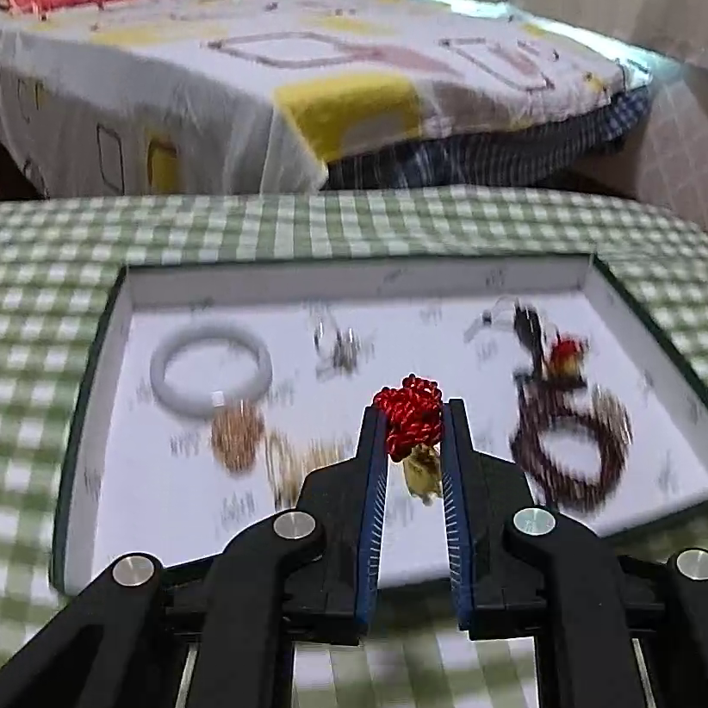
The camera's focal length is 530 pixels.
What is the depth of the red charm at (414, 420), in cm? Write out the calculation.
Physical span ≈ 1.6 cm
Edges: (402, 383), (422, 445)
Span in the image = √((422 − 402)² + (445 − 383)²) = 65 px
Depth = focal length × physical span / span in the image = 530 × 1.6 / 65 = 13.0 cm
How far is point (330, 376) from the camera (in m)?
0.292
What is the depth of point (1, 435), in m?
0.211
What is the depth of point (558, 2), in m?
1.522
